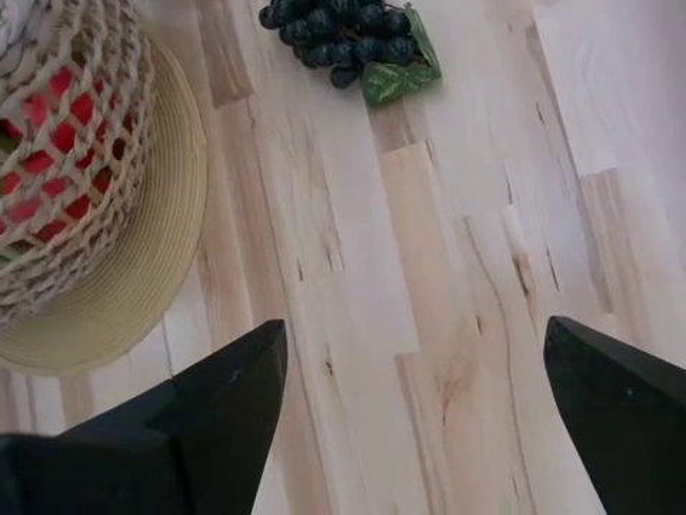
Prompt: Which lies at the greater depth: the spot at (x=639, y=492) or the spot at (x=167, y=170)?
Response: The farther one is the spot at (x=167, y=170).

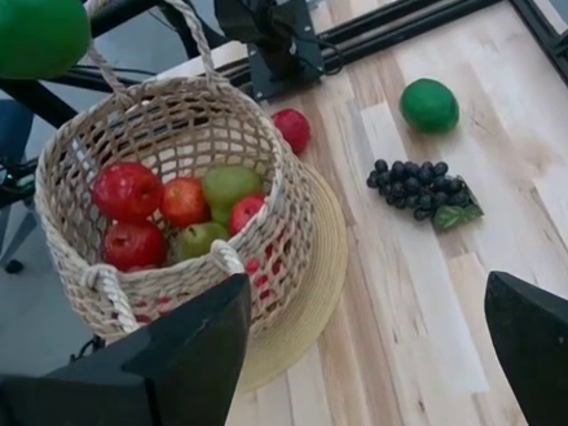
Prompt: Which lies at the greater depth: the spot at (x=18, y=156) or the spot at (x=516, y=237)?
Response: The farther one is the spot at (x=18, y=156).

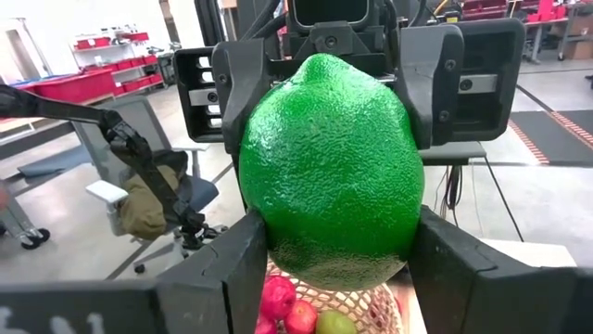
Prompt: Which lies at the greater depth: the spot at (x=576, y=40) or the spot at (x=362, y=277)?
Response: The farther one is the spot at (x=576, y=40).

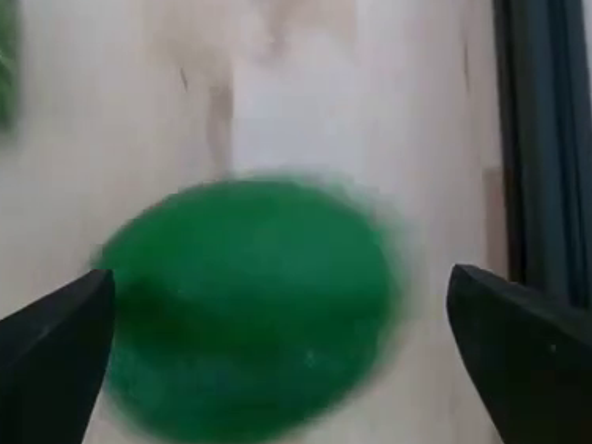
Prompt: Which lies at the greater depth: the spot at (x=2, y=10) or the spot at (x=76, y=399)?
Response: The farther one is the spot at (x=2, y=10).

